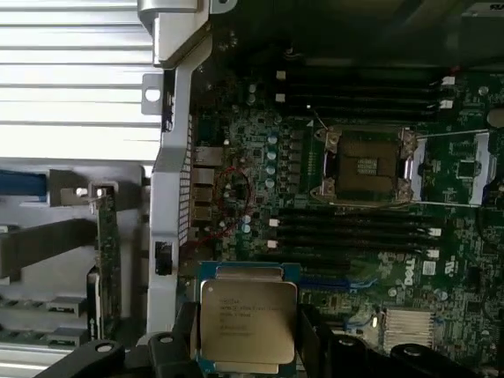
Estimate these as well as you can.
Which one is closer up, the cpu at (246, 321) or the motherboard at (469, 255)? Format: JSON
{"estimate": "cpu"}
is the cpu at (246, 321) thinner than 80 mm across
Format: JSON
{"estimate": true}
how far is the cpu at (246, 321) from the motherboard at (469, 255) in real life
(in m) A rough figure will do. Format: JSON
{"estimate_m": 0.30}
